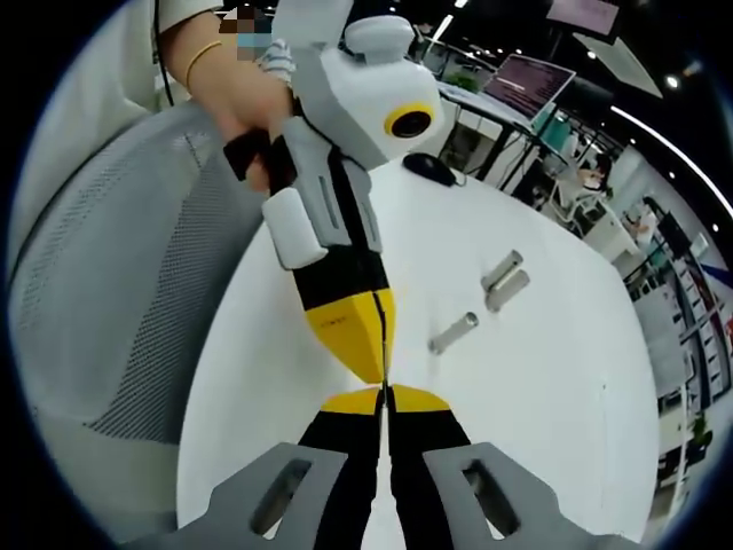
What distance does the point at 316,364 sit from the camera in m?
0.19

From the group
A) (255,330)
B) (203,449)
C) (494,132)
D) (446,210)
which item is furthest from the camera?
(494,132)

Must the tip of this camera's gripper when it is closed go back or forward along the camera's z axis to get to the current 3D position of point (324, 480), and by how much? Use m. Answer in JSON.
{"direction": "back", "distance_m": 0.083}

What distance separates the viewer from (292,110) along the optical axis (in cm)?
9.2

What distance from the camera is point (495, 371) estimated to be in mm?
230

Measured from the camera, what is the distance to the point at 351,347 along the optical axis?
0.334ft

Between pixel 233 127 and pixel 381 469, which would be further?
pixel 381 469

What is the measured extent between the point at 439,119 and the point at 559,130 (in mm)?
1886

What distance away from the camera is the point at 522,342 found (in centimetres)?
26.6

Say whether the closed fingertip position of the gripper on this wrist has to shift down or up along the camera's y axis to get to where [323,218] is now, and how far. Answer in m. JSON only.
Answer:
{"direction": "up", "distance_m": 0.086}

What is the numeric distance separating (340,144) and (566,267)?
1.813 feet

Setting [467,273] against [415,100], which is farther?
[467,273]

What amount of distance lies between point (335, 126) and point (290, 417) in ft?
0.63

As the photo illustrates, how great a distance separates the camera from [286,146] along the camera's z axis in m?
0.09

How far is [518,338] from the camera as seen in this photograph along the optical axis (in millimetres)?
267

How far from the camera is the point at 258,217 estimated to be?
0.26 meters

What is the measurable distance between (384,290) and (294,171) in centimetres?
7.8

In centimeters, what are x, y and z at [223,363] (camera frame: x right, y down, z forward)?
(-12.5, 6.8, 15.9)

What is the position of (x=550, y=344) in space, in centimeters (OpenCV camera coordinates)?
(24.8, 9.3, 28.0)

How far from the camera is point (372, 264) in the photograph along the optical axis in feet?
0.43

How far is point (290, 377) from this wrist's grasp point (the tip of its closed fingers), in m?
0.09

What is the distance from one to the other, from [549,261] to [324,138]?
49.0 centimetres

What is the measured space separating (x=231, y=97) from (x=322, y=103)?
0.239 feet

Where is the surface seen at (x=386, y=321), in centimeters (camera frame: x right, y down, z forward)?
(0.4, 2.2, 12.7)

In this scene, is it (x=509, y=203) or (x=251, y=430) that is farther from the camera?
(x=509, y=203)

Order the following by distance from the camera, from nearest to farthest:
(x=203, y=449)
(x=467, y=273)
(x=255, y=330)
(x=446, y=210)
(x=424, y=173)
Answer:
(x=203, y=449) → (x=255, y=330) → (x=467, y=273) → (x=446, y=210) → (x=424, y=173)

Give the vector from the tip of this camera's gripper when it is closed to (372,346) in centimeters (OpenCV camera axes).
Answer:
(-0.7, -3.3, -2.4)
